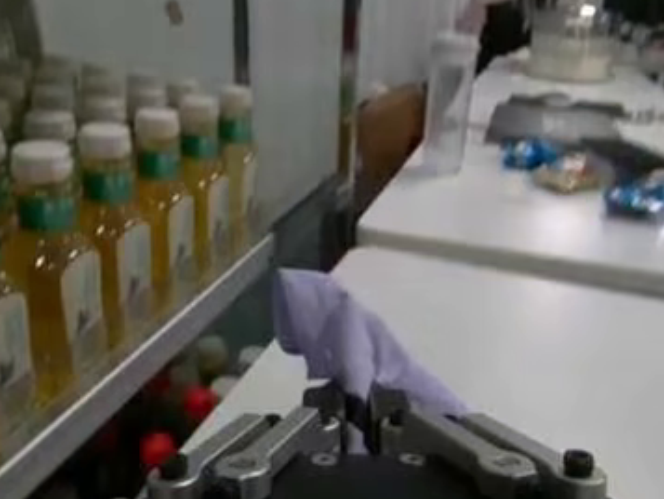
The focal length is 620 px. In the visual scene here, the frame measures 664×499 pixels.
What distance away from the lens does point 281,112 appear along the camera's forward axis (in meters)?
2.334

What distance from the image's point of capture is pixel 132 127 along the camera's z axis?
59.4 cm

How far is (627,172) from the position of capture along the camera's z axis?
903 mm

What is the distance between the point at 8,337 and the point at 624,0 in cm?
469.6

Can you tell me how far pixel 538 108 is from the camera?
137.9cm

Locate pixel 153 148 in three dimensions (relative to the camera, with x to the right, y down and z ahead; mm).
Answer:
(-164, -93, 558)

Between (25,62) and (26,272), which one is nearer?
(26,272)

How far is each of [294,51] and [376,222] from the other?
5.910ft

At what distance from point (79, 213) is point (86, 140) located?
0.191 ft

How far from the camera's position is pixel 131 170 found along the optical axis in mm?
516

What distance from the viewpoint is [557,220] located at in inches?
29.43

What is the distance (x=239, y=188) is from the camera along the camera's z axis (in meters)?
0.696

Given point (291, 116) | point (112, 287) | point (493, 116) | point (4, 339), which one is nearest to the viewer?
point (4, 339)

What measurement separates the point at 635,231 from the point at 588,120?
2.180ft

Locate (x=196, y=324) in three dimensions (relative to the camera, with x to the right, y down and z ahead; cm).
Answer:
(-14.0, 7.7, 62.8)

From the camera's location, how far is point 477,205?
0.790 m

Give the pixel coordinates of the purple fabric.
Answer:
[346,347]

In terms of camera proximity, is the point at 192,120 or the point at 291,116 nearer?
the point at 192,120
